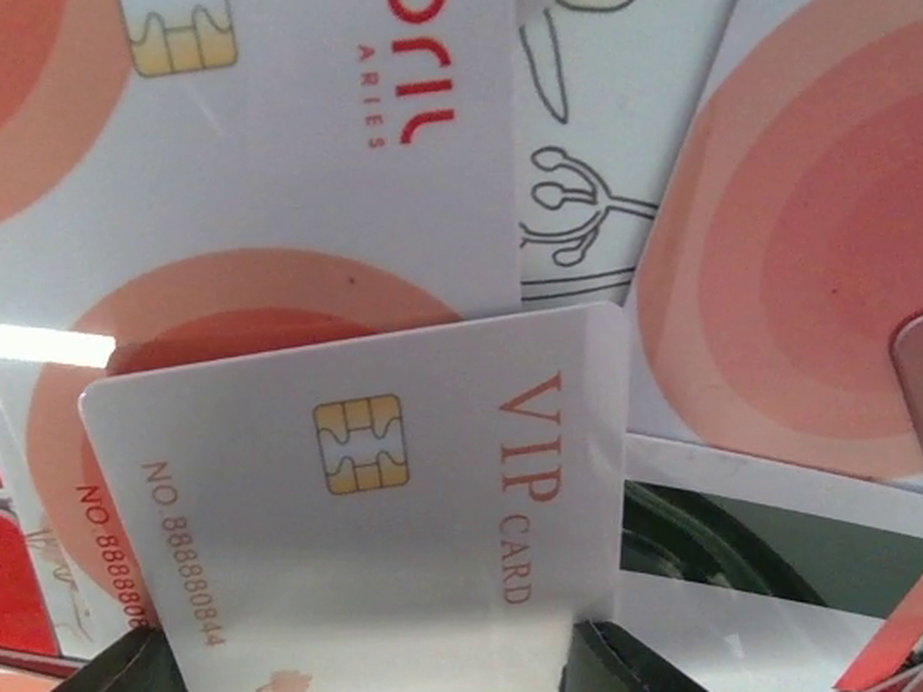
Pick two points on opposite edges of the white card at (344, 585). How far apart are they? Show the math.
Physical size: about 5.5 cm
Opposite edges: (159, 615), (618, 543)
Size in the image = sqrt((618 - 159)^2 + (615 - 543)^2) = 465 px
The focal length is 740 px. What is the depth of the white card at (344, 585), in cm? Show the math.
Depth = focal length * physical size / size in the image = 740 * 5.5 / 465 = 8.8 cm
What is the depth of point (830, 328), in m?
0.074
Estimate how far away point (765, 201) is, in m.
0.068
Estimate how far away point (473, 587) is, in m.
0.088
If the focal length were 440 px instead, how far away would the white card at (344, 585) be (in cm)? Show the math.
Depth = focal length * physical size / size in the image = 440 * 5.5 / 465 = 5.2 cm
